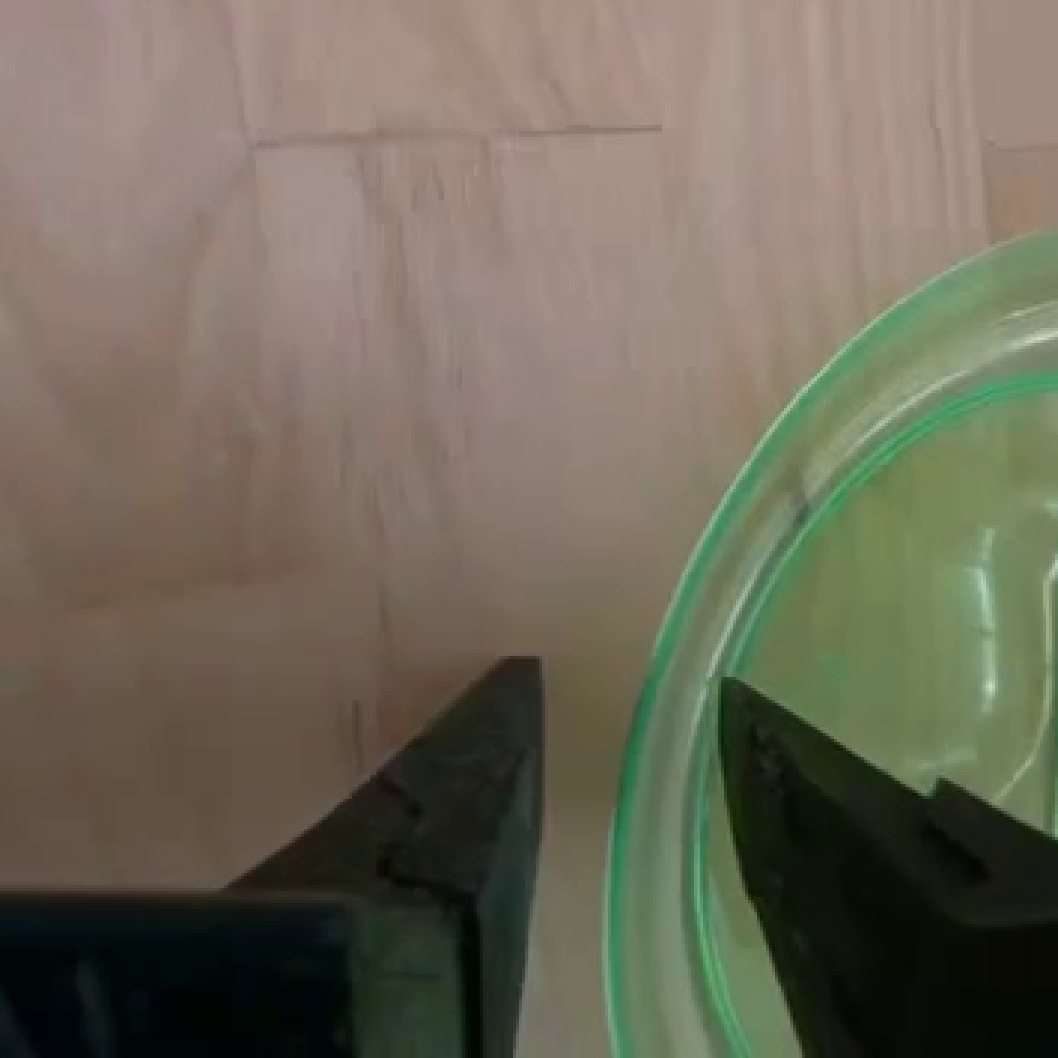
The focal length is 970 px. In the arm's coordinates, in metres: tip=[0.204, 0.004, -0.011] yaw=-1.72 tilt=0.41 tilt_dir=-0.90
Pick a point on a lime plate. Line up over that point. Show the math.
Lime plate: at (1026, 642)
Going straight down, the gripper lands at: (615, 687)
Error right in the image ≈ 0.060 m
Error up in the image ≈ 0.002 m
Image right, in the arm's axes = (cos(yaw), sin(yaw)) = (cos(-1.72), sin(-1.72)) = (-0.149, -0.989)
Image up, in the arm's axes = (-sin(yaw), cos(yaw)) = (0.989, -0.149)
Move = error right × image right + error up × image up = 0.060 × (-0.149, -0.989) + 0.002 × (0.989, -0.149) = (-0.007, -0.060) m
Target = tip + move = (0.204, 0.004) + (-0.007, -0.060) = (0.197, -0.056) m
Length of the move = √((-0.007)² + (-0.060)²) = 0.060 m
Already lined up (within 0.02 m)? 0.060 ≥ 0.02, so no
